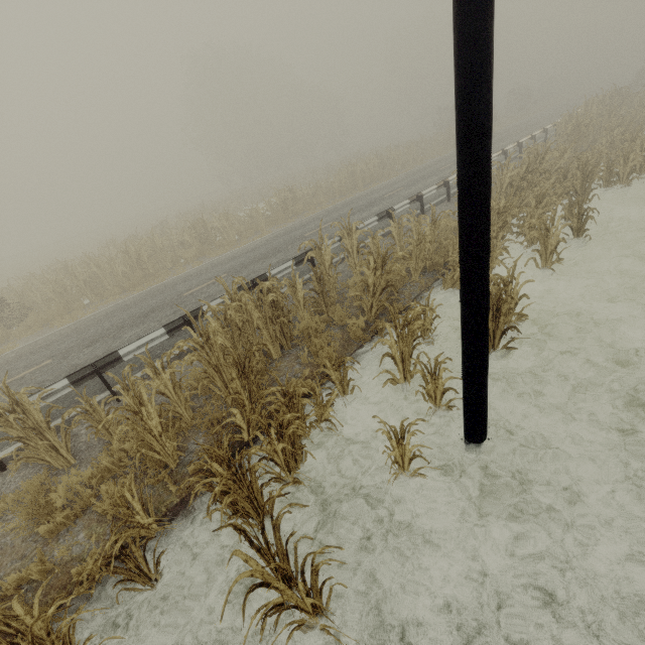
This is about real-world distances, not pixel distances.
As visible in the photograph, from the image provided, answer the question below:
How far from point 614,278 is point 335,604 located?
29.0ft

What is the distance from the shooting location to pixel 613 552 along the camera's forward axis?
10.8ft

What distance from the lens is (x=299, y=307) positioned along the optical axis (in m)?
7.01

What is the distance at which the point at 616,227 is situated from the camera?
980 centimetres

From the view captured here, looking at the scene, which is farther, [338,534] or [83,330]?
[83,330]

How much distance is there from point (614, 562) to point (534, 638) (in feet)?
3.76

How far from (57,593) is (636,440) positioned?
7.46 metres

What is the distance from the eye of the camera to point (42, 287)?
14867mm

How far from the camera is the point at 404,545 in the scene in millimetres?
3770

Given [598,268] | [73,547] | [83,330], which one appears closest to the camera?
[73,547]

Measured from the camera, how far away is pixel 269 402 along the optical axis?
18.9 feet

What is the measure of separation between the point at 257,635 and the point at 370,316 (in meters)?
5.47

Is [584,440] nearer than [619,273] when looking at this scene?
Yes

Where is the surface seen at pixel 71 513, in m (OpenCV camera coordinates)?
(-3.48, 2.65, 4.47)

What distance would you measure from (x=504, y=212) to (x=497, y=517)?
7635 mm

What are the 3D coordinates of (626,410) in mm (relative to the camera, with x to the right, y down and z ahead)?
(4339, 1259, 4605)

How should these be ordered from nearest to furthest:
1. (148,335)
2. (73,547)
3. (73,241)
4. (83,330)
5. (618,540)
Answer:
(618,540), (73,547), (148,335), (83,330), (73,241)

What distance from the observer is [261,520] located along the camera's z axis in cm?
285

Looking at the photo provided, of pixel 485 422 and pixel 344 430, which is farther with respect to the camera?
pixel 344 430

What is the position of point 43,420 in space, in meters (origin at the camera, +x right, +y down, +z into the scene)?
(-4.47, 1.58, 5.18)

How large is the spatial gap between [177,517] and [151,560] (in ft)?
1.72

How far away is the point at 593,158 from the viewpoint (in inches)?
434
